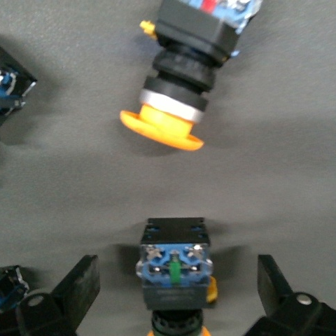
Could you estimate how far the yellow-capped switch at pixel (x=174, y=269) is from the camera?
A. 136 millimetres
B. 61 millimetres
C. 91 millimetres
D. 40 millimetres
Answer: A.
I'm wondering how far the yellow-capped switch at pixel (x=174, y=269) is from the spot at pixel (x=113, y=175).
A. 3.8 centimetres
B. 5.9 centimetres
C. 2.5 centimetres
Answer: B.
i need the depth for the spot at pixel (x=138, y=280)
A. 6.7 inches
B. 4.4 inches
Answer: A.
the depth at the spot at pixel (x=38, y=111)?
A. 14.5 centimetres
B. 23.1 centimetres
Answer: A.
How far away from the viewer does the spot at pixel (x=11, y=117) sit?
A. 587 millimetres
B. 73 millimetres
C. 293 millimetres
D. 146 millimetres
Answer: D.
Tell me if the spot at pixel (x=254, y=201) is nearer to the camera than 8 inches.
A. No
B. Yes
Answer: B.
